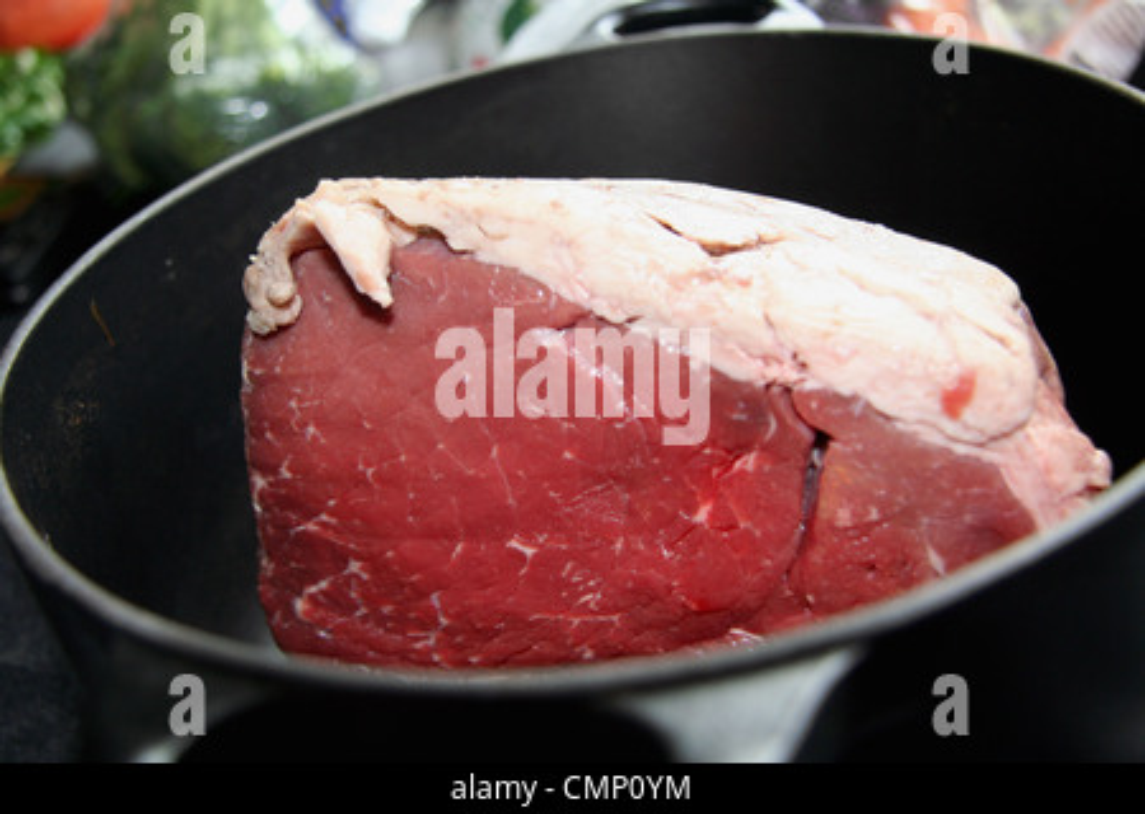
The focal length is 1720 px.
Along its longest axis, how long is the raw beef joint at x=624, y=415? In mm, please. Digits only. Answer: 165
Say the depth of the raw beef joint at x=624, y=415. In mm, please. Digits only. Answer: 345
